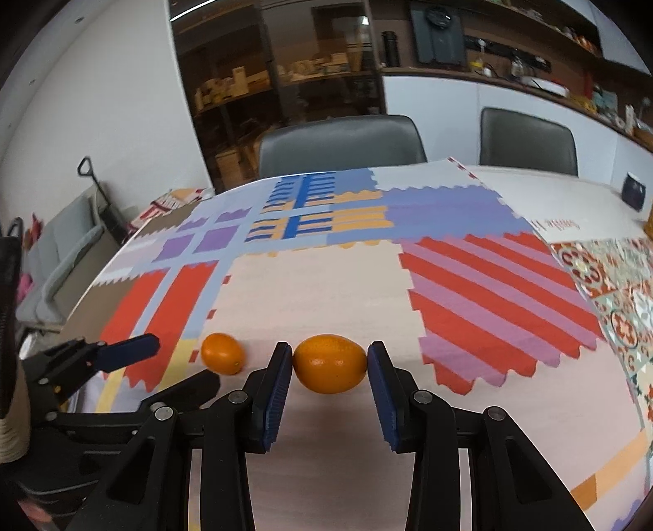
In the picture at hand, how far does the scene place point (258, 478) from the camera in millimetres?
109

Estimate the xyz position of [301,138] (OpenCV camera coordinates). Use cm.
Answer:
(-5.6, -28.0, 51.2)

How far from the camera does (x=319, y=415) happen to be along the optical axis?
141 millimetres

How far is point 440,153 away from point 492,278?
0.888 m

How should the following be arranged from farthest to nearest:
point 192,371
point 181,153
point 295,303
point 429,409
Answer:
point 181,153 > point 295,303 > point 192,371 > point 429,409

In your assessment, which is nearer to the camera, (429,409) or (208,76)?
(429,409)

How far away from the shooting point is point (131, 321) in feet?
0.788

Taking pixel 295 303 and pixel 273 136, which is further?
pixel 273 136

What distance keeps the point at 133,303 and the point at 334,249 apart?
273 millimetres

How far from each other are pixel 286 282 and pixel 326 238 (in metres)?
0.080

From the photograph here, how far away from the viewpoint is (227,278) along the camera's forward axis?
269 mm

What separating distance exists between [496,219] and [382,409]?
0.309 metres

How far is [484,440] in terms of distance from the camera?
0.053m

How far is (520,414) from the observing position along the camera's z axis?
0.352ft

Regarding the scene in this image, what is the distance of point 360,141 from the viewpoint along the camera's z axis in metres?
0.504

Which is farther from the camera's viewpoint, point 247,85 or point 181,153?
point 181,153

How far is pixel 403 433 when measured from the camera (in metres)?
0.063

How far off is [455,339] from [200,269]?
29.1cm

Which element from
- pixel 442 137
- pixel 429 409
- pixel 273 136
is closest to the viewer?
pixel 429 409

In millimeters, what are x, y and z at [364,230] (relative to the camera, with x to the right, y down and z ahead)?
(45, -42, 300)

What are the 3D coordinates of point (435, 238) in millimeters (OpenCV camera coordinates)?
(122, -31, 267)

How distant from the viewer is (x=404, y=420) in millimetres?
66

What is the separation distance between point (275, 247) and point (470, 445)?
280 mm
